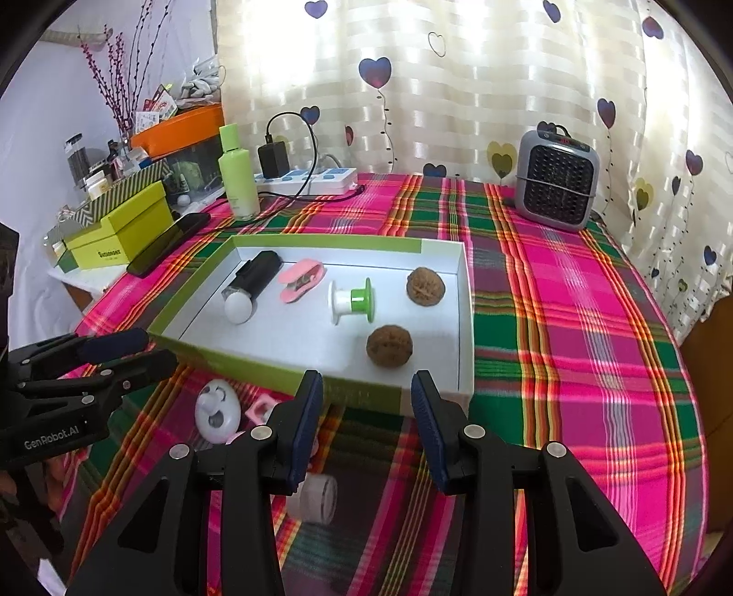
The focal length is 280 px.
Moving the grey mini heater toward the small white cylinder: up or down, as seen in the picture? down
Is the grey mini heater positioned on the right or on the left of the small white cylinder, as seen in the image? right
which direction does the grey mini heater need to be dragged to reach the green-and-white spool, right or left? left
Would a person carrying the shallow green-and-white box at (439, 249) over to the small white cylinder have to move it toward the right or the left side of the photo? left
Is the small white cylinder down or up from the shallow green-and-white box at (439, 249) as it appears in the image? down
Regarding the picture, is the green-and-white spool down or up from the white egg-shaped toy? up
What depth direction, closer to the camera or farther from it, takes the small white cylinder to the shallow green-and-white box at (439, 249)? farther
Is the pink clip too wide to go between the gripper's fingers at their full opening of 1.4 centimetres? Yes.
